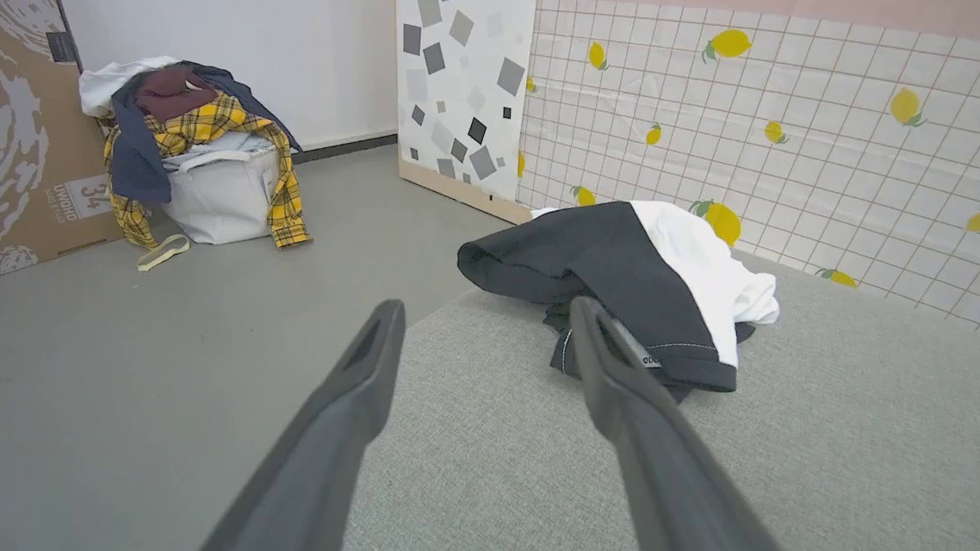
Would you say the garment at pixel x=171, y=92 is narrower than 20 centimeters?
Yes
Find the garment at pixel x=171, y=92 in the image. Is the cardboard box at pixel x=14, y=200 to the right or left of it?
Left
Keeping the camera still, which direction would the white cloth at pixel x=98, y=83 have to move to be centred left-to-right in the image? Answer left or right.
Right
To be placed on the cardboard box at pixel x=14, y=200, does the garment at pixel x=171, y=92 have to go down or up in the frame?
Down
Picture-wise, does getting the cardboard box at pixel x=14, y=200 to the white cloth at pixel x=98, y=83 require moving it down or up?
Up
